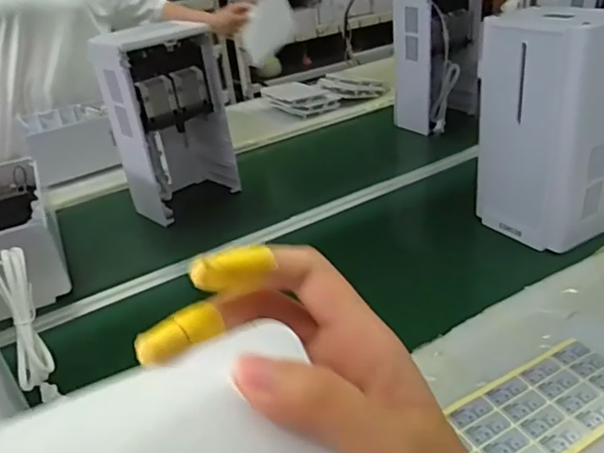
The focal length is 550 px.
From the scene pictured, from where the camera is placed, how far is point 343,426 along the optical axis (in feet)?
0.545

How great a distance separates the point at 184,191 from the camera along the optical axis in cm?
123.4

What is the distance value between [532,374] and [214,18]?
1.266m

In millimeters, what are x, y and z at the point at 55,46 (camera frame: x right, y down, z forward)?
(-621, -456, 1457)

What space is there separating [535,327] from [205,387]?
676 mm

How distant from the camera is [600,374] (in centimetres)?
64.0

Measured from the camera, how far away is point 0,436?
6.08 inches

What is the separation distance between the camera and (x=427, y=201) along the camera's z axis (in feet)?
4.901

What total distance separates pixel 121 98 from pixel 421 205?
32.73 inches

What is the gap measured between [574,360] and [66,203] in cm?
103.5

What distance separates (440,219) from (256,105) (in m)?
0.660

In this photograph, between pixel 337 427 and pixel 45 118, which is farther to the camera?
pixel 45 118

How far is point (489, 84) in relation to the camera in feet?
2.916

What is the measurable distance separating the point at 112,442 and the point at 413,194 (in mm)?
1418

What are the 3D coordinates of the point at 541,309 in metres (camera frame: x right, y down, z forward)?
(0.334, 0.117, 0.748)

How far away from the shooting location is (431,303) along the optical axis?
1536mm

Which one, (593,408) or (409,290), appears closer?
(593,408)

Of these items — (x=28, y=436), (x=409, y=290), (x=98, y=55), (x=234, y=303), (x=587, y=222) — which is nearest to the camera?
(x=28, y=436)

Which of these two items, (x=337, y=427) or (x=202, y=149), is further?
(x=202, y=149)

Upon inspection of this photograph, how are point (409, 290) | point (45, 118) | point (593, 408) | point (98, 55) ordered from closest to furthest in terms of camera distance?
point (593, 408) → point (98, 55) → point (45, 118) → point (409, 290)

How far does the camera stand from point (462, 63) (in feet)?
4.828

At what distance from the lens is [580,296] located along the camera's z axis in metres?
0.737

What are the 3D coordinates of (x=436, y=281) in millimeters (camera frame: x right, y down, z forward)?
(377, 154, 1515)
